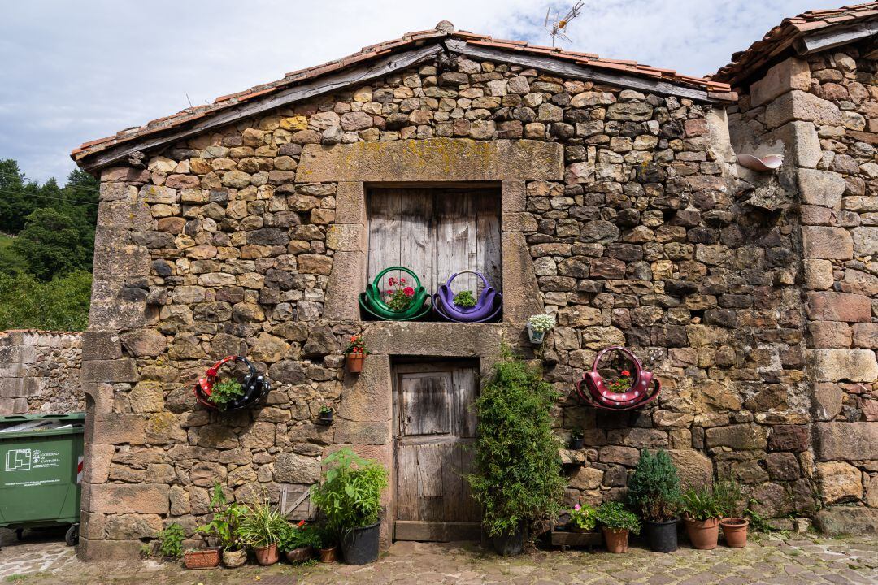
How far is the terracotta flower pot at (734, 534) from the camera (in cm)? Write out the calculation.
Edge pixels: (735, 517), (735, 547)
Physical span ≈ 27.1 cm
Span in the image = 547 - 517 = 30 px
Focal length ≈ 550 px
Distance = focal length × physical span / span in the image = 550 × 27.1 / 30 = 496.8 cm
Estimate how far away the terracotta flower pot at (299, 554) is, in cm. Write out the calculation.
Edge pixels: (285, 558), (313, 551)
Physical span ≈ 26.0 cm
Span in the image = √((313 - 285)² + (558 - 551)²) = 29 px
Distance = focal length × physical span / span in the image = 550 × 26.0 / 29 = 493.1 cm
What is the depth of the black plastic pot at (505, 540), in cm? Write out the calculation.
Edge pixels: (491, 542), (524, 542)
Physical span ≈ 29.7 cm
Span in the image = 524 - 491 = 33 px
Distance = focal length × physical span / span in the image = 550 × 29.7 / 33 = 495.0 cm
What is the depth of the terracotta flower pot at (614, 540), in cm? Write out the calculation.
Edge pixels: (602, 534), (629, 534)
Physical span ≈ 23.7 cm
Span in the image = 629 - 602 = 27 px
Distance = focal length × physical span / span in the image = 550 × 23.7 / 27 = 482.8 cm
